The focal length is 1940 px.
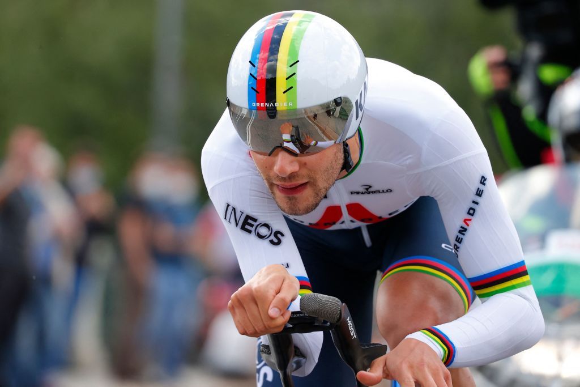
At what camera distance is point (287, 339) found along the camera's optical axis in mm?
7137

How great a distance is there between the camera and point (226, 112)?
26.0ft

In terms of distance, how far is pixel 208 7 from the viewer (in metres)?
63.7

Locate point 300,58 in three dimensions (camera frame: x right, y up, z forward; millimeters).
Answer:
(37, 478, 6898)

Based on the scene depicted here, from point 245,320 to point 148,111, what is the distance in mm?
55926

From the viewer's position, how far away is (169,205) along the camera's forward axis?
23141mm

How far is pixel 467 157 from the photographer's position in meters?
7.49

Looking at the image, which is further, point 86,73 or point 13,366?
point 86,73

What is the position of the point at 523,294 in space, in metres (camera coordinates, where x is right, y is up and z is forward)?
(0.89, -0.38, 7.37)

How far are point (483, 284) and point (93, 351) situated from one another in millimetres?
19935

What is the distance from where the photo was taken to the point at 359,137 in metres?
7.74

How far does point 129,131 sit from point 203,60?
3502 mm

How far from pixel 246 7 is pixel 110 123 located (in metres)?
6.75

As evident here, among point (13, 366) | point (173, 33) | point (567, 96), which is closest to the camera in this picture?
point (567, 96)

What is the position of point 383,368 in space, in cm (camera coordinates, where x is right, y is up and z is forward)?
(32, -59, 662)

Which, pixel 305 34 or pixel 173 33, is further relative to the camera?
pixel 173 33

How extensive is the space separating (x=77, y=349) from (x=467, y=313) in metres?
19.5

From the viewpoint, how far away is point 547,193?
1109cm

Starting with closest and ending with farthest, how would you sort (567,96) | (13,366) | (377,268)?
(377,268) → (567,96) → (13,366)

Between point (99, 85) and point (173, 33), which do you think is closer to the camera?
point (173, 33)

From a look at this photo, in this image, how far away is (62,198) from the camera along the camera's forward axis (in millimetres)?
21578

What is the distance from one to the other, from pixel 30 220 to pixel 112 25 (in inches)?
1745

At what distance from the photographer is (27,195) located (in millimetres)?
18953
